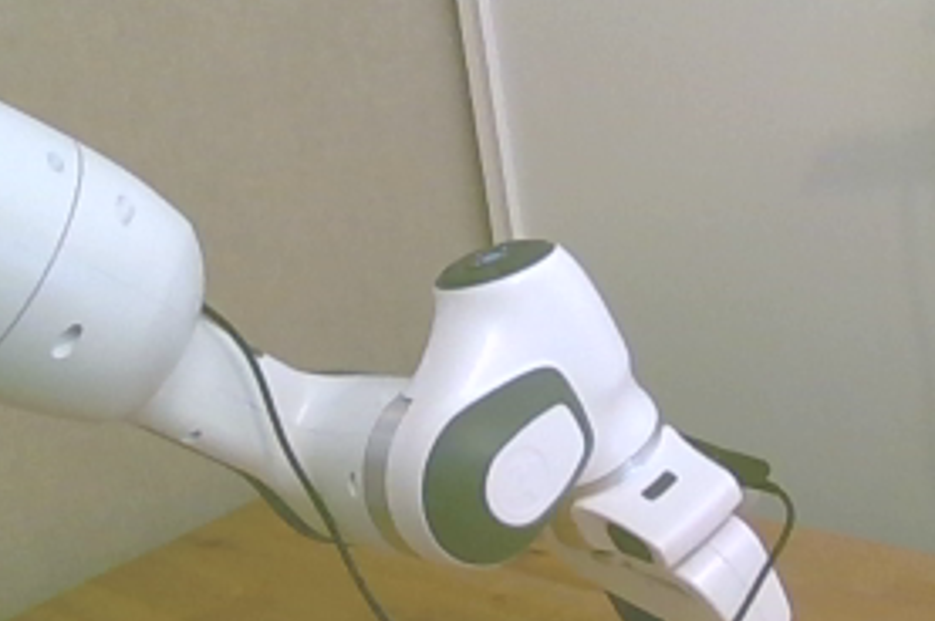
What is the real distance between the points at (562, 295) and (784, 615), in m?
0.218
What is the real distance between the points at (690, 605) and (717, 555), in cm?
5.3
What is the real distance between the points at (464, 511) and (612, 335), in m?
0.138
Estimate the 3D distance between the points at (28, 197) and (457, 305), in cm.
25.0
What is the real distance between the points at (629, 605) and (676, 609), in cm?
9.1
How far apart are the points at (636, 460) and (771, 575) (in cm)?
9.7
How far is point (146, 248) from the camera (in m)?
0.528
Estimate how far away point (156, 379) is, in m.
0.556
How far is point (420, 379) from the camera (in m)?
0.687
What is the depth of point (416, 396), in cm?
68.0
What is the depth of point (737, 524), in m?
0.732
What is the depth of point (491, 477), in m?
0.652
